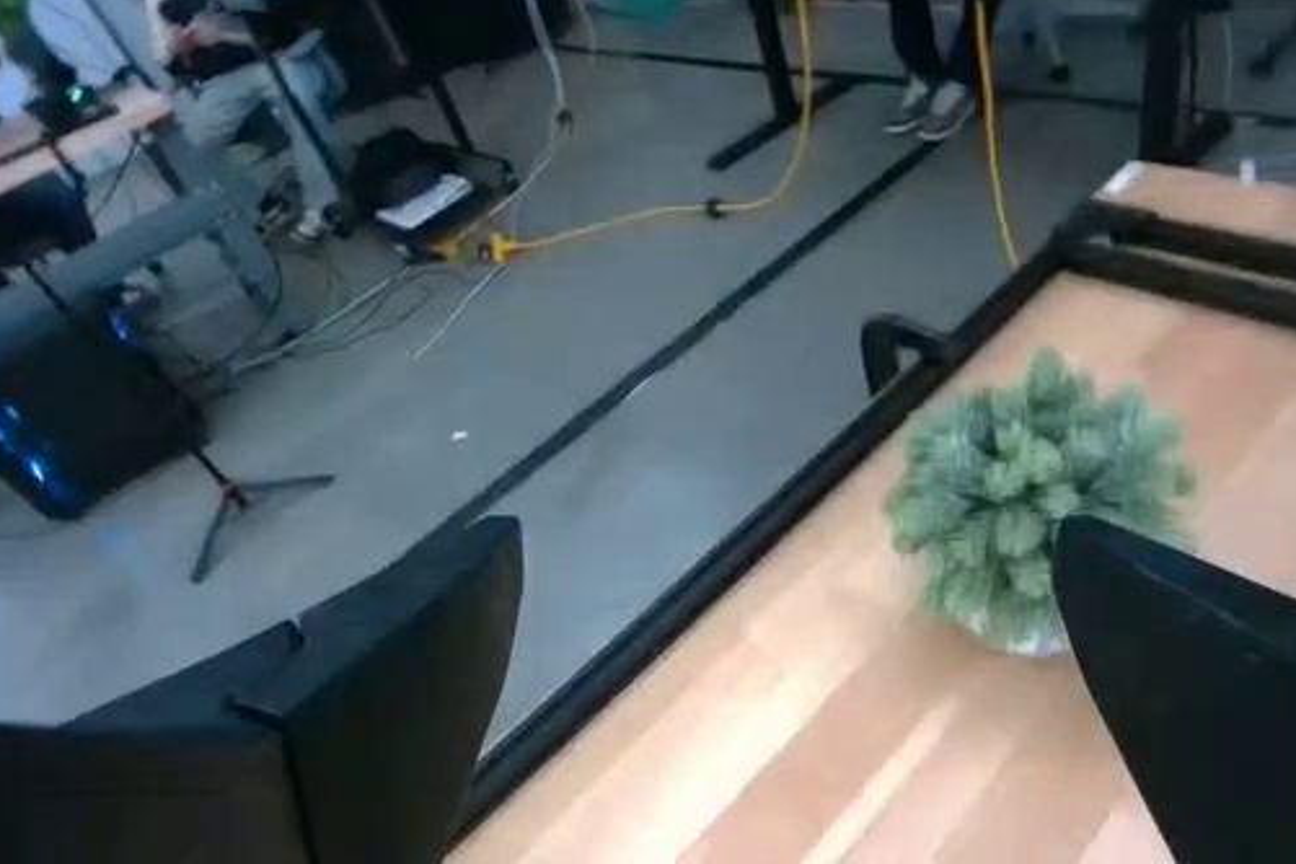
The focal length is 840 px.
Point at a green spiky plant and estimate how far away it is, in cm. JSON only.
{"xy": [1033, 453], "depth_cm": 38.2}
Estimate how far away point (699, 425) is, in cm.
210.3
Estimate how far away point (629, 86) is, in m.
4.207
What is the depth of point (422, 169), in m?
3.451
